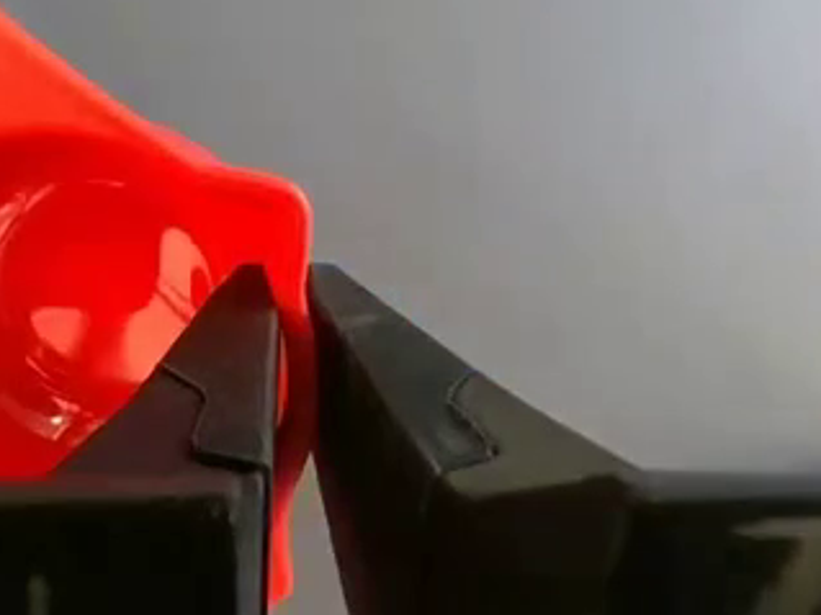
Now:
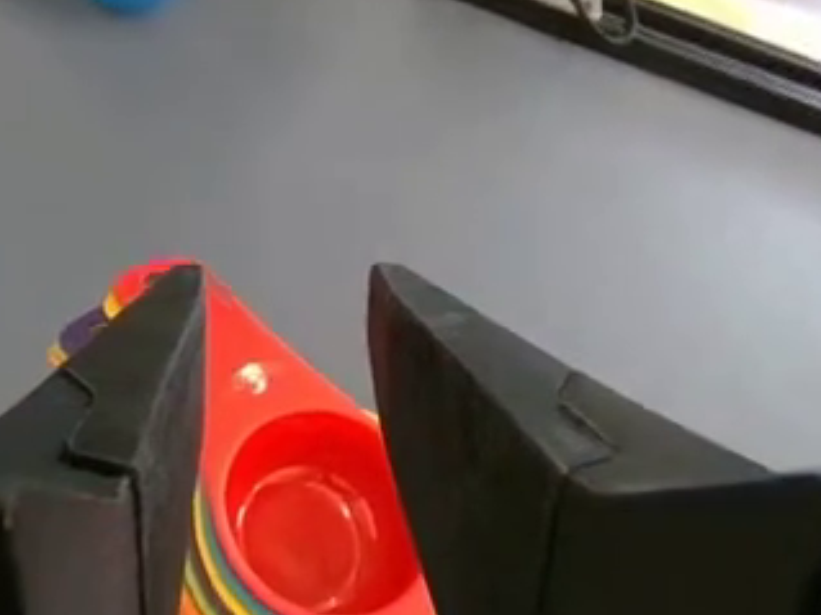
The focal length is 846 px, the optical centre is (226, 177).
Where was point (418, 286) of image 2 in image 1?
on the gripper
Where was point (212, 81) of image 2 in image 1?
out of view
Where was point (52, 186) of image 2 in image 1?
out of view
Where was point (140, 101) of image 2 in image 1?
out of view
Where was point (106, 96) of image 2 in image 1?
out of view
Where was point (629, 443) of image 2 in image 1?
on the gripper
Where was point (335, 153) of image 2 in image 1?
out of view
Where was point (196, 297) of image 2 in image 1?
on the gripper
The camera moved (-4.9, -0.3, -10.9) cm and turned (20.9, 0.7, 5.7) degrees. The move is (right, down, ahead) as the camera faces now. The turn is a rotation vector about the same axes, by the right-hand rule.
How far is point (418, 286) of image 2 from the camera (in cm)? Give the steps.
In image 1: it moves with the camera, so can't triangulate
Depth ≈ 9.9 cm
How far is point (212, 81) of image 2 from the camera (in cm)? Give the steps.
In image 1: out of view, so can't triangulate
Depth ≈ 49.8 cm
